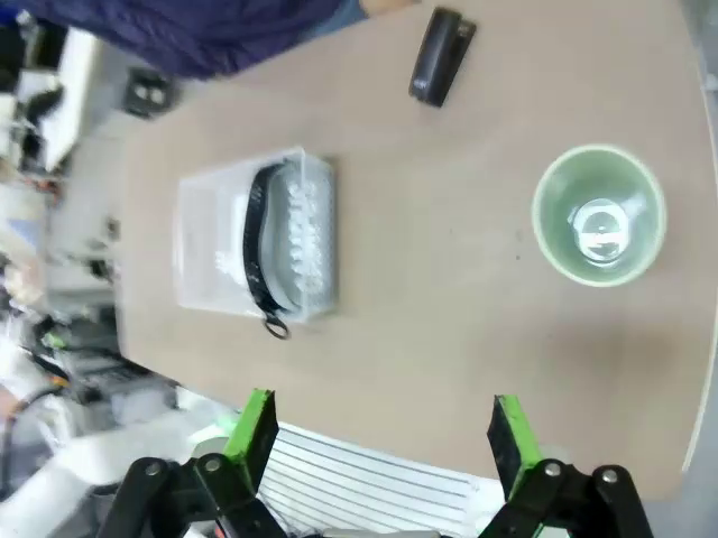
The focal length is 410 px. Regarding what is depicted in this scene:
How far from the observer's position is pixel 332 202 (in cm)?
52.4

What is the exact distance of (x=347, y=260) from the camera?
52.6 centimetres

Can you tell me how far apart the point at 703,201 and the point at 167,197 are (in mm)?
897

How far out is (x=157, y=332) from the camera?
0.83 metres

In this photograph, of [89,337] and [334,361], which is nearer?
[334,361]

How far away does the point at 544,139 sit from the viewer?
0.37 metres

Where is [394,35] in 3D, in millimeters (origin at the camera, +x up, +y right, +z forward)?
(319, 44, 466)

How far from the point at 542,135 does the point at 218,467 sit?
411 millimetres

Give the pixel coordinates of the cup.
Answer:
[597,216]

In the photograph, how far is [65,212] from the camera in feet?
12.00

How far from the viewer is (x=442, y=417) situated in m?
0.46

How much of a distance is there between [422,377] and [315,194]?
256 mm

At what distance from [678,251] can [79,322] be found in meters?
2.54

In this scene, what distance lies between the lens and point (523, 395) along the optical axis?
1.335 feet

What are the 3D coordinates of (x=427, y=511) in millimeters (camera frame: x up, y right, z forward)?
(-415, 120, 635)

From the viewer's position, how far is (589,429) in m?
0.37

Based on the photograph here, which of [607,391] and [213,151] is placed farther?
[213,151]

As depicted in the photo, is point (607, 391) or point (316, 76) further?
point (316, 76)
